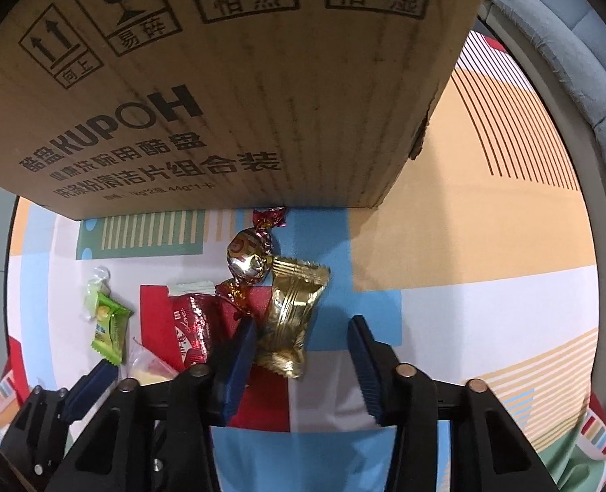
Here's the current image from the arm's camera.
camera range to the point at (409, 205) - 13.7 cm
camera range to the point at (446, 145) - 14.3 cm
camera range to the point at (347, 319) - 12.8 cm
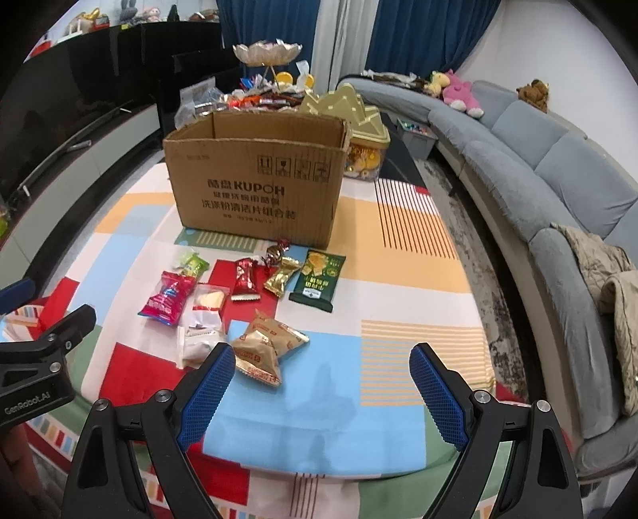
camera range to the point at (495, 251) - 105.5 cm
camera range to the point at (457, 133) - 113.5 cm
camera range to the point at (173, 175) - 26.9 cm
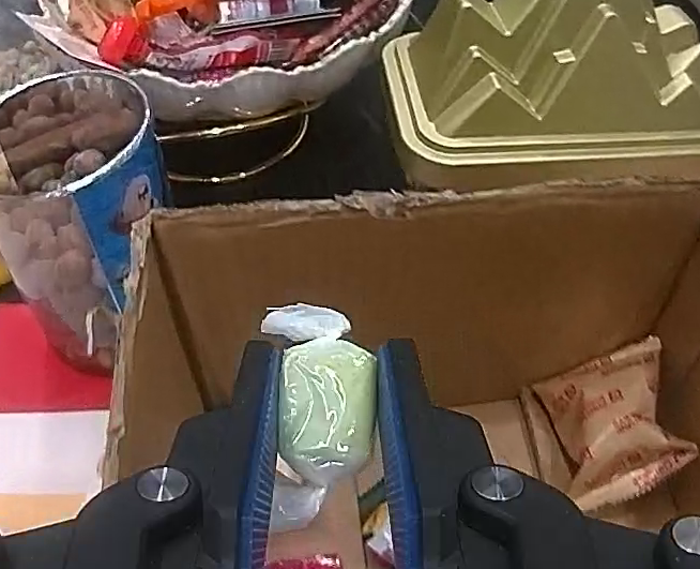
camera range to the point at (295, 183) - 46.3 cm
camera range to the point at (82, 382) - 35.5 cm
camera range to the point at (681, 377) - 28.9 cm
